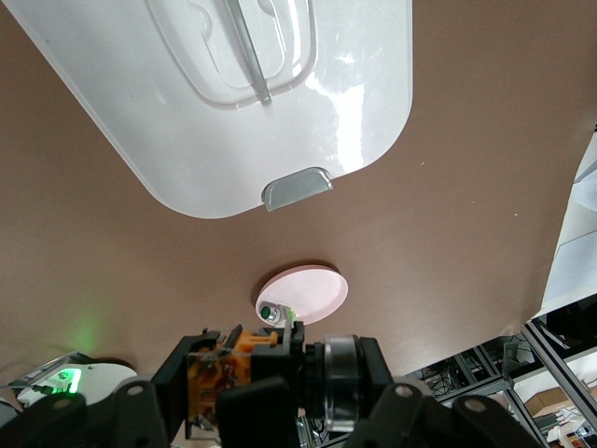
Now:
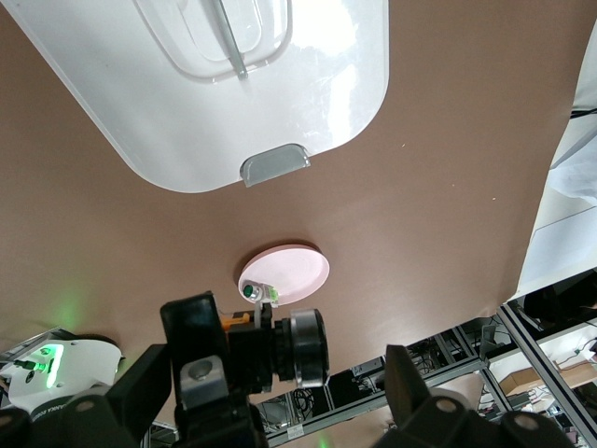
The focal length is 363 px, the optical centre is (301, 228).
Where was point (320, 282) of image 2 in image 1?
[338, 302]
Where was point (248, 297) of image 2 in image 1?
[266, 319]
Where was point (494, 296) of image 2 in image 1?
[518, 314]
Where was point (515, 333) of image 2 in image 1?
[540, 351]
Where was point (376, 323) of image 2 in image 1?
[395, 343]
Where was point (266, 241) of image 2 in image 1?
[283, 262]
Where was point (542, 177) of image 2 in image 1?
[565, 192]
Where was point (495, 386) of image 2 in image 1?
[521, 407]
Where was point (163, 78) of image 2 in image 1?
[186, 106]
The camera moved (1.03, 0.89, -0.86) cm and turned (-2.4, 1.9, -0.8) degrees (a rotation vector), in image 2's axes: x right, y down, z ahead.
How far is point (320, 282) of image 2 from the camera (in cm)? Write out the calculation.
In image 1: (338, 302)
Lens distortion: small
Corrected for the turn = (338, 302) rotated by (2.4, -1.9, 0.8) degrees = (325, 287)
Disparity in x = 325 - 320 = 5 px, too small to triangulate
Depth by eye ≈ 75.3 cm
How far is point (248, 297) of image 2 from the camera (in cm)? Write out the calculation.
In image 1: (266, 319)
Lens distortion: small
Corrected for the turn = (266, 319) rotated by (2.4, -1.9, 0.8) degrees = (253, 303)
Disparity in y = 303 - 297 = 6 px, too small to triangulate
Depth by eye ≈ 70.7 cm
